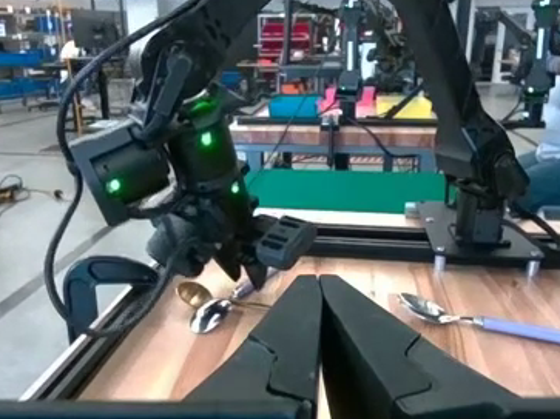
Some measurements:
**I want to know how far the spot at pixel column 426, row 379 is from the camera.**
Roughly 6.2 cm.

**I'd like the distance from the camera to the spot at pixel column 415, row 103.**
Roughly 194.6 cm.

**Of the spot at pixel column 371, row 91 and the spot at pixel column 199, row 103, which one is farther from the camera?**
The spot at pixel column 371, row 91.

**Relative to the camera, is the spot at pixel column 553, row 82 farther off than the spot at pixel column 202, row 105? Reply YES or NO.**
YES.

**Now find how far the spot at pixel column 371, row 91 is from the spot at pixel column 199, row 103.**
Roughly 160.2 cm.

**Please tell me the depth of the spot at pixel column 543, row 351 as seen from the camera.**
Roughly 44.1 cm.

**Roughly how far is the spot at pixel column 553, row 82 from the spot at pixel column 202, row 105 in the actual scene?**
Roughly 160.8 cm.

